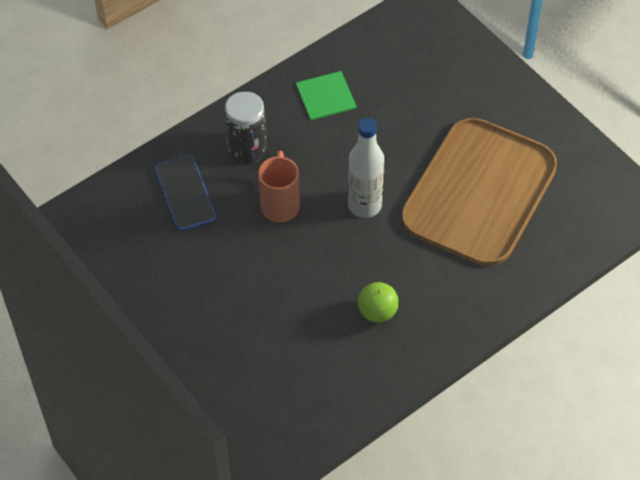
From the camera, how far is the bottle seen at <365, 172>, in centimeters? Return JSON.
Answer:
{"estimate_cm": 266}
What is the depth value of the jar seen at <245, 127>, in centimeters? Return JSON.
Answer:
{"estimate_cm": 274}
Estimate the distance from the camera to the phone seen at <185, 193>. Give it in centimeters. Return JSON.
Answer:
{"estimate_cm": 279}
Camera distance of the mug seen at <279, 188>, in centimeters? Return JSON.
Answer:
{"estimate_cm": 268}
How far away from the viewer does the spot at pixel <442, 229> sit, in centimeters? Return JSON.
Answer:
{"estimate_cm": 275}
Check whether the distance from the camera to the spot at pixel <601, 244> is below 630 centimeters. Return JSON.
Answer:
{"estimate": true}
